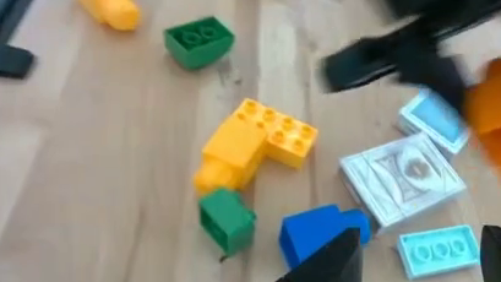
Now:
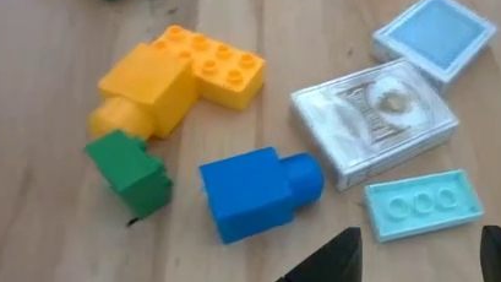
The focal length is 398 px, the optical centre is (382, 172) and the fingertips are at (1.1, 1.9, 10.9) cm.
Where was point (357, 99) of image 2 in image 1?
[390, 166]
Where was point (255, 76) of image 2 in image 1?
[311, 144]
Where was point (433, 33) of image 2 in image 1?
[443, 112]
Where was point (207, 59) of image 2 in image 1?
[276, 129]
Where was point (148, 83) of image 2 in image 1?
[238, 150]
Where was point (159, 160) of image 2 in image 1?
[251, 212]
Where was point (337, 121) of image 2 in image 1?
[376, 184]
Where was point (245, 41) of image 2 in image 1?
[297, 111]
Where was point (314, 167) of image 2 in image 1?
[365, 220]
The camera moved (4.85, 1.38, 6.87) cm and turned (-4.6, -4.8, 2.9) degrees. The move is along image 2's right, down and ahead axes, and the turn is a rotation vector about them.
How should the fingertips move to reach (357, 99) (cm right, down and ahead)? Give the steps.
In image 1: (390, 166)
Lens distortion: small
With the camera's turn undone = (390, 166) rotated by (4.6, 4.8, -2.9) degrees = (422, 133)
Shift in x = 422 - 357 = 65 px
Pixels from centre = 422 - 382 = 40 px
Depth = (focal length * move right - pixels from centre * move ahead) / shift = (398 * 4.85 - 40 * 6.87) / 65 = (1930.3 - 274.8) / 65 = 1655.5 / 65 = 25.5 cm
Right of the camera = (x - centre x) * depth / focal length = (357 - 382) * 25.5 / 398 = -1.6 cm
Down from the camera = (y - centre y) * depth / focal length = (99 - 172) * 25.5 / 398 = -4.7 cm
Offset = (right, down, depth) - fingertips = (-1.6, -4.7, 25.5) - (1.1, 1.9, 10.9) = (-2.7, -6.6, 14.6) cm
Between the fingers? no
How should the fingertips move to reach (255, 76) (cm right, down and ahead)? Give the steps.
In image 1: (311, 144)
Lens distortion: small
With the camera's turn undone = (311, 144) rotated by (4.6, 4.8, -2.9) degrees = (342, 115)
Shift in x = 342 - 255 = 87 px
Pixels from centre = 342 - 382 = -40 px
Depth = (focal length * move right - pixels from centre * move ahead) / shift = (398 * 4.85 - (-40) * 6.87) / 87 = (1930.3 - (-274.8)) / 87 = 2205.1 / 87 = 25.3 cm
Right of the camera = (x - centre x) * depth / focal length = (255 - 382) * 25.3 / 398 = -8.1 cm
Down from the camera = (y - centre y) * depth / focal length = (76 - 172) * 25.3 / 398 = -6.1 cm
Offset = (right, down, depth) - fingertips = (-8.1, -6.1, 25.3) - (1.1, 1.9, 10.9) = (-9.2, -8.0, 14.4) cm
Between the fingers? no
